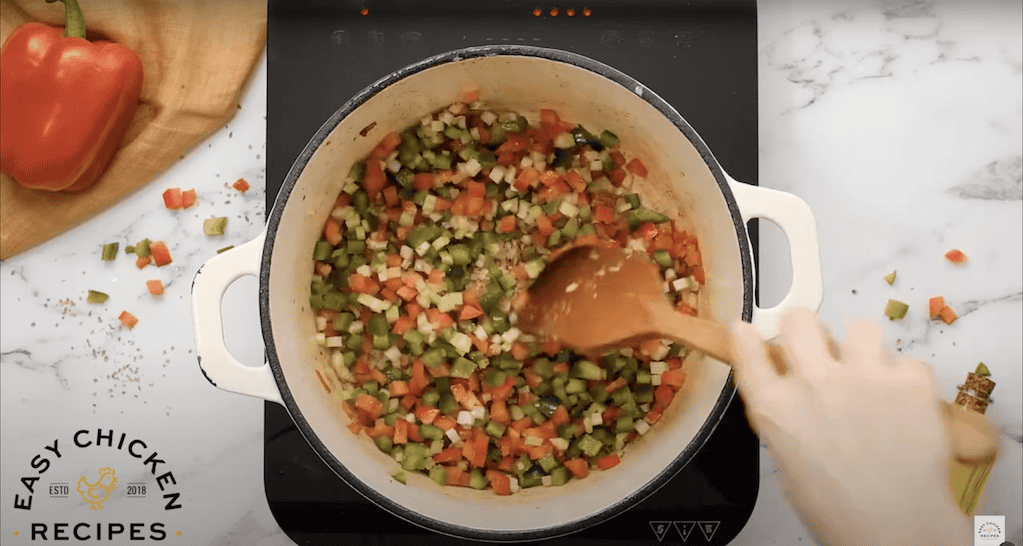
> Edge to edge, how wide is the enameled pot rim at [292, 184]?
25.3cm
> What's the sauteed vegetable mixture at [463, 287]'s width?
23.7cm
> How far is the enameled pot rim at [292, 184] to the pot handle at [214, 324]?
8.3cm
